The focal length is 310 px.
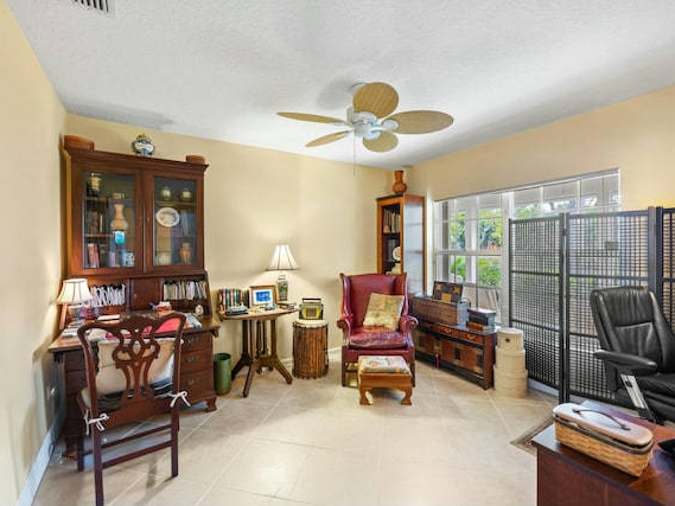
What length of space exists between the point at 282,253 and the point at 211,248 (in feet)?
2.50

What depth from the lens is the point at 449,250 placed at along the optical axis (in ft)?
13.8

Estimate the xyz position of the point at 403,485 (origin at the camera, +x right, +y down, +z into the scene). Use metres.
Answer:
(0.39, 1.36, 1.84)

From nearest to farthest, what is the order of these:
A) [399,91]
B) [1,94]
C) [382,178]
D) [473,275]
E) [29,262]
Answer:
[1,94]
[29,262]
[399,91]
[473,275]
[382,178]

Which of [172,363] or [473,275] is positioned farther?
[473,275]

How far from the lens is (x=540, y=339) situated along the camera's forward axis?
2.97m

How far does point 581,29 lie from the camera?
1.69m

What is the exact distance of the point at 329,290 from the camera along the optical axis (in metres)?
4.21

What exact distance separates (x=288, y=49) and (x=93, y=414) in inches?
91.7

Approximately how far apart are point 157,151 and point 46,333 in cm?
185

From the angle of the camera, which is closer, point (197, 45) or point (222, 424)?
point (197, 45)

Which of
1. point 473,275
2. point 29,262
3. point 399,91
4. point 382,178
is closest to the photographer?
point 29,262

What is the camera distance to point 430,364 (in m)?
3.80

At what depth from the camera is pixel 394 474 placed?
6.32 feet

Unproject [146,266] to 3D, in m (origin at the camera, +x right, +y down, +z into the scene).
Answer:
(-1.71, 0.12, 2.79)

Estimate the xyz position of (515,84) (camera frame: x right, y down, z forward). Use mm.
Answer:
(1285, -1218, 2277)

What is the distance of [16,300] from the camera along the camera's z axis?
1642 mm

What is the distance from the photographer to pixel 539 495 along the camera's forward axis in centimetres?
122

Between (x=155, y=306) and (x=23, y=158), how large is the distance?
4.87 feet

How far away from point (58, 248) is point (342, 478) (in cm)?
266

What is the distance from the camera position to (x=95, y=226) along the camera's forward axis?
2635 millimetres

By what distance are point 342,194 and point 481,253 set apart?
74.8 inches

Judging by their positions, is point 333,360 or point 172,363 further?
point 333,360
